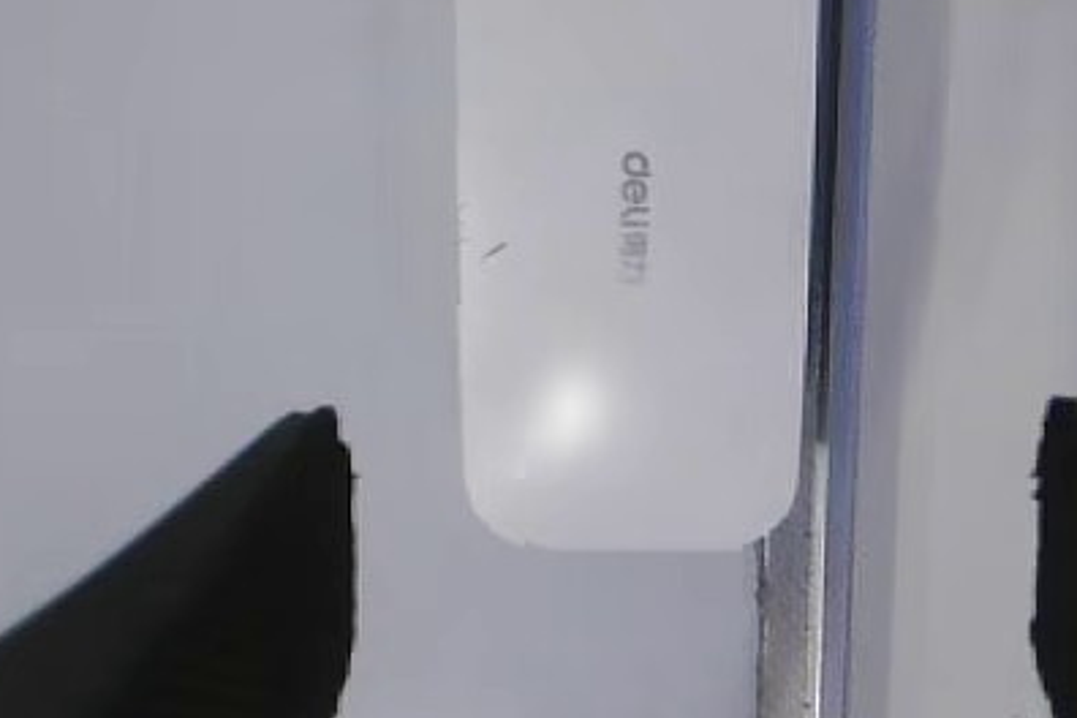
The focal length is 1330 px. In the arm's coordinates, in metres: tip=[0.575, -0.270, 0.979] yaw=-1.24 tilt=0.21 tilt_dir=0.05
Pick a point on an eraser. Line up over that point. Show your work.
Eraser: at (632, 248)
Where the gripper would land: (639, 201)
Offset right in the image ≈ -0.001 m
Offset up in the image ≈ -0.008 m
Image right, in the arm's axes = (cos(yaw), sin(yaw)) = (cos(-1.24), sin(-1.24)) = (0.325, -0.946)
Image up, in the arm's axes = (-sin(yaw), cos(yaw)) = (0.946, 0.325)
Move = offset right × image right + offset up × image up = -0.001 × (0.325, -0.946) + (-0.008) × (0.946, 0.325) = (-0.008, -0.002) m
Target = tip + move = (0.575, -0.270) + (-0.008, -0.002) = (0.567, -0.272) m
Distance to move = √((-0.008)² + (-0.002)²) = 0.008 m
Lined up already (within 0.02 m)? 0.008 < 0.02, so yes
